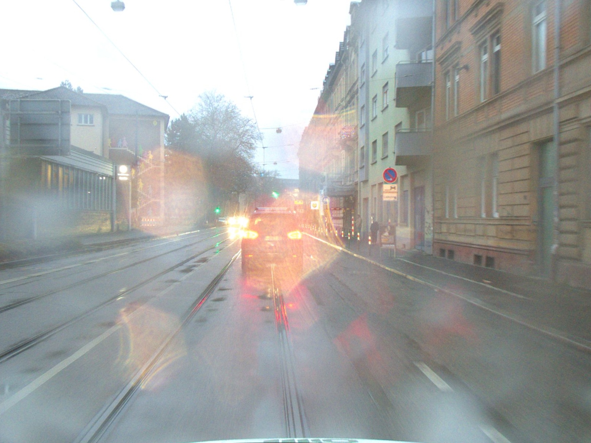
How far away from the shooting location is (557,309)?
9.67 meters

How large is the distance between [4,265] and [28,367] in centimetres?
1337

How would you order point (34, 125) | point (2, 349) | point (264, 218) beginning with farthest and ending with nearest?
point (34, 125) > point (264, 218) > point (2, 349)

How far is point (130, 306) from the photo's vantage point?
33.6 ft

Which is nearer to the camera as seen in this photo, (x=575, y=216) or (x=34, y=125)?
(x=575, y=216)

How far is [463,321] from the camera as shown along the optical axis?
30.4ft

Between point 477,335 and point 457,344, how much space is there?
0.73 m

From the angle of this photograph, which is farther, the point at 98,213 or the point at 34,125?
the point at 98,213

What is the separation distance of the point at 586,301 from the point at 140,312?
6.87 m

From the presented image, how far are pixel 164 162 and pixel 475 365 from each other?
2930 inches

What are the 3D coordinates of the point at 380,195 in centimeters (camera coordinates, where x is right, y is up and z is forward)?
(343, 101, 2428)

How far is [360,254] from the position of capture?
24341 mm

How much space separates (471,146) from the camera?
801 inches

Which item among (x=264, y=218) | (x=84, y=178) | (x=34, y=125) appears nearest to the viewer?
(x=264, y=218)

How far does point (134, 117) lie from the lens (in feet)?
250

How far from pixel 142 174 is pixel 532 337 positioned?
73.2 metres

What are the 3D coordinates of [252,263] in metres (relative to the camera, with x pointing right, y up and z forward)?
(-1.20, -1.11, 16.66)

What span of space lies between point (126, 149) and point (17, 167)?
4913 cm

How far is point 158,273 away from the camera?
1668cm

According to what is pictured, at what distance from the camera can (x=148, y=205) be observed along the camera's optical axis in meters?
77.4

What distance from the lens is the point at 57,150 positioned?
2892 centimetres

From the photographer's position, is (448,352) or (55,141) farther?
(55,141)

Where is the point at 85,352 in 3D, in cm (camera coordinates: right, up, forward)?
(-242, -143, 680)
